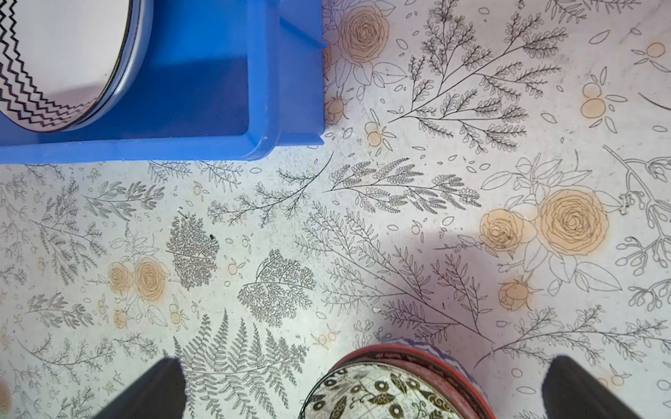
Please identify which of the point at (x=475, y=53) and the point at (x=324, y=28) is nearest the camera.
a. the point at (x=324, y=28)
b. the point at (x=475, y=53)

b

From this vantage point, how far off is the point at (x=271, y=72)?
a. 40.8 cm
b. 88.5 cm
c. 191.9 cm
d. 18.8 cm

d

The point at (x=589, y=253) — depth?
a. 22.0 cm
b. 13.7 cm

a

I'd like to know the distance between the point at (x=633, y=194) and the point at (x=475, y=53).
a. 19.4 cm
b. 7.8 cm
c. 12.3 cm

c

Between the point at (x=214, y=369) and the point at (x=271, y=72), what's the distance?
a. 26.9 cm
b. 17.1 cm

a

